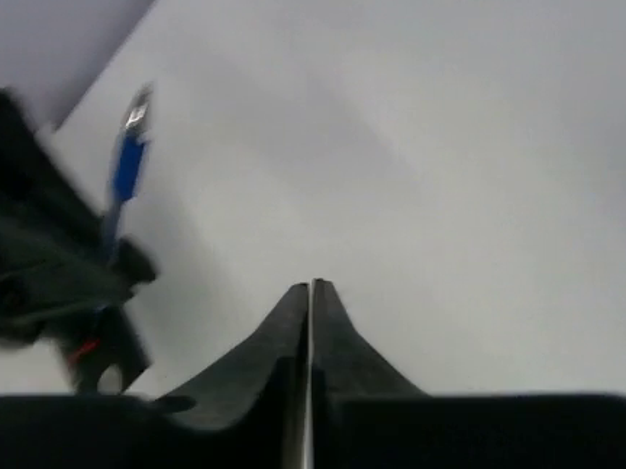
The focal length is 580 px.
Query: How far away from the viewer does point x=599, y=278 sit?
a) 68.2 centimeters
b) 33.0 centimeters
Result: b
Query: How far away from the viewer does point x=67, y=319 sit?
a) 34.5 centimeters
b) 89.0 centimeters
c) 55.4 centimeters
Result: c
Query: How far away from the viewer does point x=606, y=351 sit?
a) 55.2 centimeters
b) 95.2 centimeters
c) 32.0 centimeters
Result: c
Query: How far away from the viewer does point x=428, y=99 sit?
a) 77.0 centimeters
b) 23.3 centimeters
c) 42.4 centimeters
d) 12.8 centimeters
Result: c
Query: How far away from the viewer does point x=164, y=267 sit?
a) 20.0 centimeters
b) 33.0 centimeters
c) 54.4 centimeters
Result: c
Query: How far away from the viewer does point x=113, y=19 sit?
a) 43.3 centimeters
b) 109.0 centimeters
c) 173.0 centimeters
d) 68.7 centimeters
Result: d
